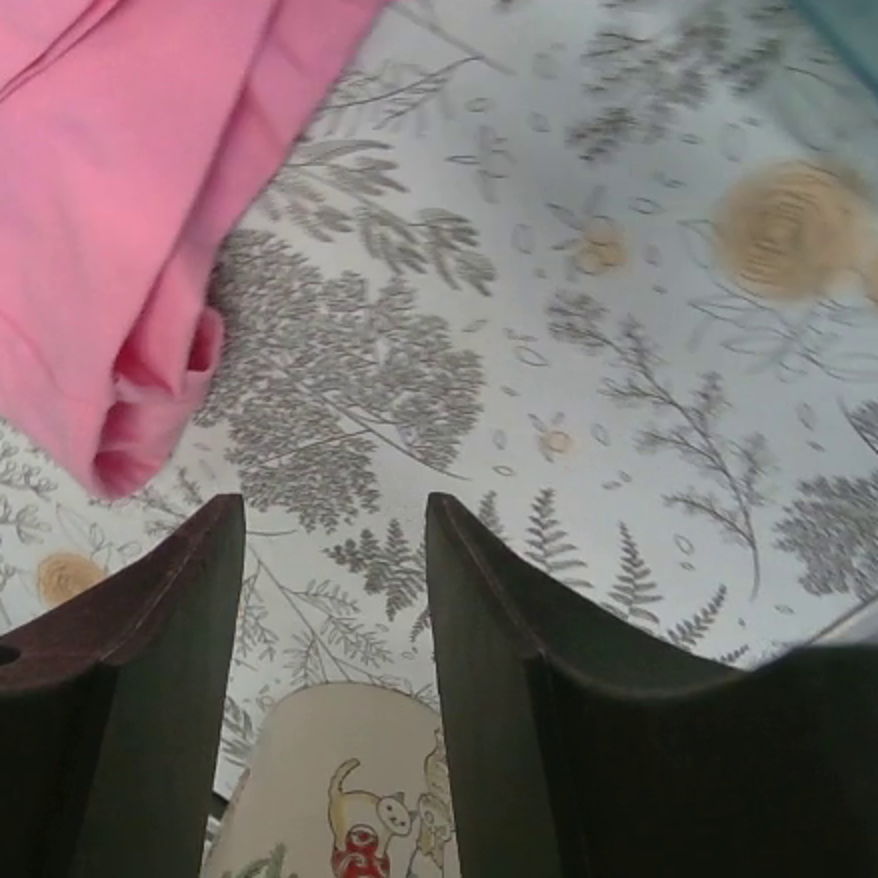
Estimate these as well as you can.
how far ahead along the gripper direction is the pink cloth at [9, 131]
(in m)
0.140

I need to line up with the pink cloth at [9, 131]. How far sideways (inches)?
left: 4.0

